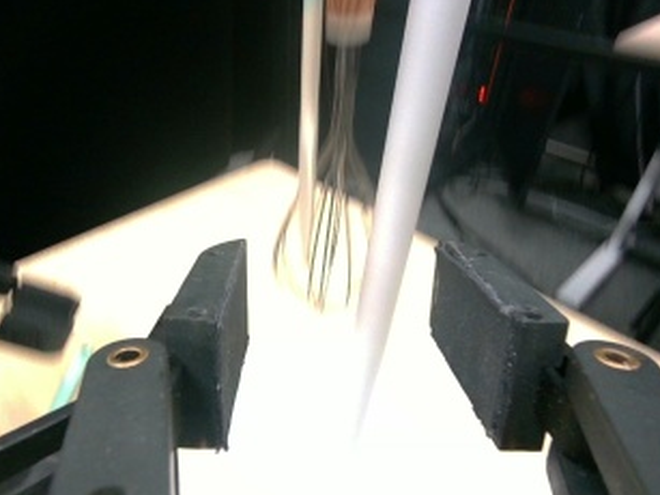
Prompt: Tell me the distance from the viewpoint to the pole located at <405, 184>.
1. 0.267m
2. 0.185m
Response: 2. 0.185m

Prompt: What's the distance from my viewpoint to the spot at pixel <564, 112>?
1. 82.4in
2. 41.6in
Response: 1. 82.4in

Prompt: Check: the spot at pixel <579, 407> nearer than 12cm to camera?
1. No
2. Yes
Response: 2. Yes

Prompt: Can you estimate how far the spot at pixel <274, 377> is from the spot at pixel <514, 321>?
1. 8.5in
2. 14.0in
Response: 2. 14.0in

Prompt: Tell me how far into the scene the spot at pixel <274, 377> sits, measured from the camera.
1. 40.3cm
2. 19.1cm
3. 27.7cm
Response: 1. 40.3cm

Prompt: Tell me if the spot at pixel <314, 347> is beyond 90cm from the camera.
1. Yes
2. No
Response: 2. No

